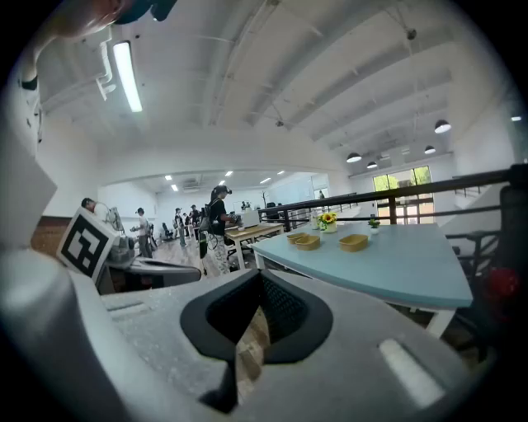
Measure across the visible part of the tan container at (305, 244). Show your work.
Actual span ≈ 15.5 cm
Edges: (295, 242), (319, 242)
Apparent span = 319 − 295 = 24 px
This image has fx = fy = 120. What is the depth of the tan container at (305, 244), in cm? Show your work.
Distance from the camera = focal length × actual span ÷ apparent span = 120 × 15.5 ÷ 24 = 77.5 cm
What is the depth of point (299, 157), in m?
4.191
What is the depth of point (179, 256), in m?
3.290
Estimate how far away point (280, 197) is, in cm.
526.8
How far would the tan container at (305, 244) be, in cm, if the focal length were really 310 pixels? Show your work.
Distance from the camera = focal length × actual span ÷ apparent span = 310 × 15.5 ÷ 24 = 200.2 cm
